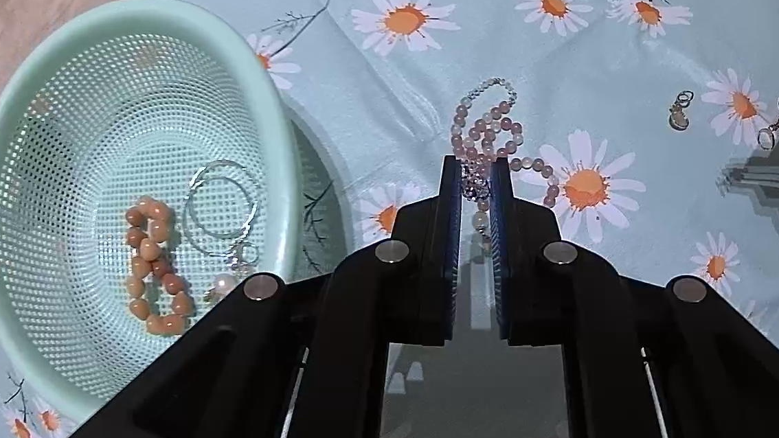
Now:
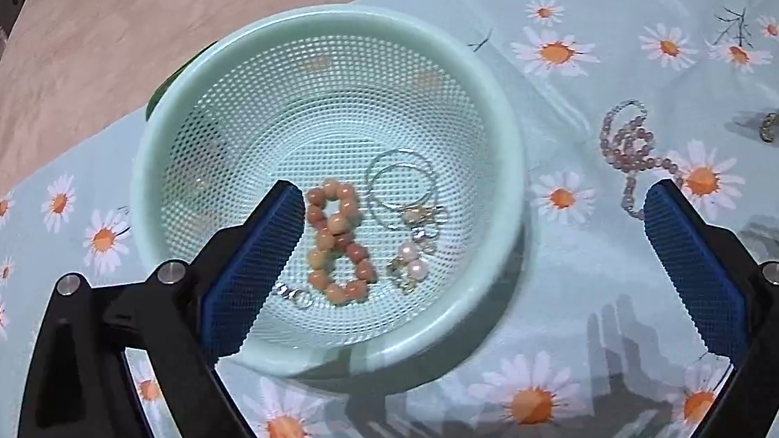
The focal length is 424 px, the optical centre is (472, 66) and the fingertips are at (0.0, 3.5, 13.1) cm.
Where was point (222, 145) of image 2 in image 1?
[67, 156]
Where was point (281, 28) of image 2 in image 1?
[88, 29]
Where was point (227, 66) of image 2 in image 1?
[45, 75]
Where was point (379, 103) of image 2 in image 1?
[200, 104]
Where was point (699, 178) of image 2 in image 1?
[581, 185]
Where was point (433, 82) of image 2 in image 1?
[226, 82]
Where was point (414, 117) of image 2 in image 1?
[230, 118]
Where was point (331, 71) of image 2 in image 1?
[156, 68]
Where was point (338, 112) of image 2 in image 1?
[163, 115]
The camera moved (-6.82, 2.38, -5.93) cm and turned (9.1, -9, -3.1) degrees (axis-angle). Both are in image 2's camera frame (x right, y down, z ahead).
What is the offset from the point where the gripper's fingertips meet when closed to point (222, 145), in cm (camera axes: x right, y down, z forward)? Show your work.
Match in image 1: (67, 156)
Lens distortion: too large to triangulate
Depth by eye ~ 23.8 cm
Right of the camera ~ -16.3 cm
Down from the camera ~ 5.2 cm
Offset = (right, down, depth) - fingertips = (-16.3, 5.2, 23.8) - (0.0, 3.5, 13.1) = (-16.3, 1.7, 10.7) cm
Is that point where the fingertips would close? no
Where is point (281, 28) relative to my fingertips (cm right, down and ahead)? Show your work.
Match in image 1: (88, 29)
Lens distortion: too large to triangulate
Depth by eye ~ 24.5 cm
Right of the camera ~ -11.9 cm
Down from the camera ~ -2.3 cm
Offset = (right, down, depth) - fingertips = (-11.9, -2.3, 24.5) - (0.0, 3.5, 13.1) = (-11.9, -5.8, 11.4) cm
Is that point where the fingertips would close? no
